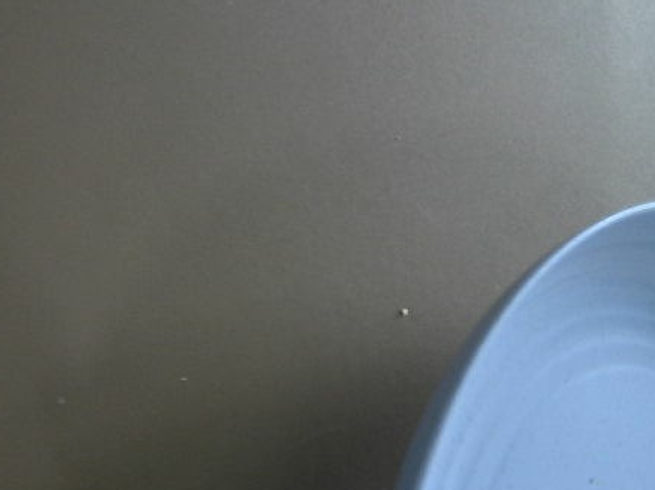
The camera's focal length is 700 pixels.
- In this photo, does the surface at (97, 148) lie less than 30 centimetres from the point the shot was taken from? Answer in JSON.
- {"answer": true}
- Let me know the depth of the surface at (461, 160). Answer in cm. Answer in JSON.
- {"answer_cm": 21.7}
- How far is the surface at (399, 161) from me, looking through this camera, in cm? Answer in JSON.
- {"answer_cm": 20.8}
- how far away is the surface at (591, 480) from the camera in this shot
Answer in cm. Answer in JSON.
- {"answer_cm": 18.5}
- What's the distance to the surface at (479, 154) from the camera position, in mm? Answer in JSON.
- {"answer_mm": 220}
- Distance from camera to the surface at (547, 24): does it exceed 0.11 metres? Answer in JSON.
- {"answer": true}
